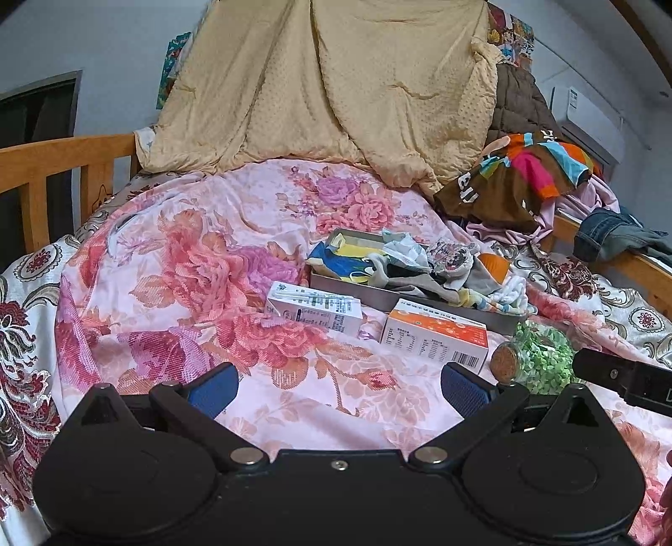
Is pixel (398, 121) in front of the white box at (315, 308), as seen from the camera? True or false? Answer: False
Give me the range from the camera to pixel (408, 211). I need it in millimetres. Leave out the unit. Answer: 876
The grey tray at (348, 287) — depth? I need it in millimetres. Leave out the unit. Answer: 445
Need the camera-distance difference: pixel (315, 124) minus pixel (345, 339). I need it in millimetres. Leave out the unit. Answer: 580
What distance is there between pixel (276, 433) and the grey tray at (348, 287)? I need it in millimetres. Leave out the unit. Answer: 271
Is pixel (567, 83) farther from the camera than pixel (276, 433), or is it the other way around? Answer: pixel (567, 83)
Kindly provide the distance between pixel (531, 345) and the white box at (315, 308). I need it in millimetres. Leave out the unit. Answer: 282
